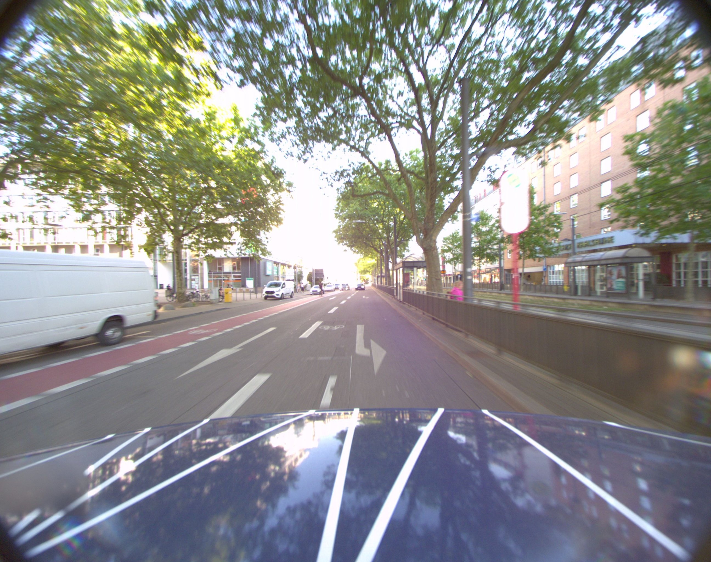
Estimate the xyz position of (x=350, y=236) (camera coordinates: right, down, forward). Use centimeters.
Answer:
(-81, -572, 3045)

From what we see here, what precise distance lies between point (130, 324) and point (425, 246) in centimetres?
1201

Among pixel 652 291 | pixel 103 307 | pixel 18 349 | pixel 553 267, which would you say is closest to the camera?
pixel 18 349

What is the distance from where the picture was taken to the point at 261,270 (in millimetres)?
47125

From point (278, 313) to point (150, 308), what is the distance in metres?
6.80

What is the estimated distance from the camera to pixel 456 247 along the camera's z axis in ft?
145

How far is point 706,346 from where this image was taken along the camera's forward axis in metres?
5.11

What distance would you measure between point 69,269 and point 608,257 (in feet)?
82.1

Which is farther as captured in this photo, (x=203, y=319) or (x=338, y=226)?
(x=338, y=226)

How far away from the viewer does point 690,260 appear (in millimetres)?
12706

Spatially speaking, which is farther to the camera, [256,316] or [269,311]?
[269,311]

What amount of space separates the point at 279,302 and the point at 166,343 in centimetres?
1621

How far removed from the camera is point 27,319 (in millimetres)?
5362

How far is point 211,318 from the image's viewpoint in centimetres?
1353

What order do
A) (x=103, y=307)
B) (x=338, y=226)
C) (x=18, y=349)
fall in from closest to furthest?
(x=18, y=349)
(x=103, y=307)
(x=338, y=226)

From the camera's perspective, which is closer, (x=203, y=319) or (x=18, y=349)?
(x=18, y=349)

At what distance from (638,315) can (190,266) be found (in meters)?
60.4

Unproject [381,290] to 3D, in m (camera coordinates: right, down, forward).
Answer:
(3.54, 0.97, 35.39)

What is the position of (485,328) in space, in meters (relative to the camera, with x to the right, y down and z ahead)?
(2.49, 0.86, 4.84)

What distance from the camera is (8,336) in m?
5.06

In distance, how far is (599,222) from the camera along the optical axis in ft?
101

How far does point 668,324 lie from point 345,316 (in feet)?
41.2

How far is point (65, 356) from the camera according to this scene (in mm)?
6595
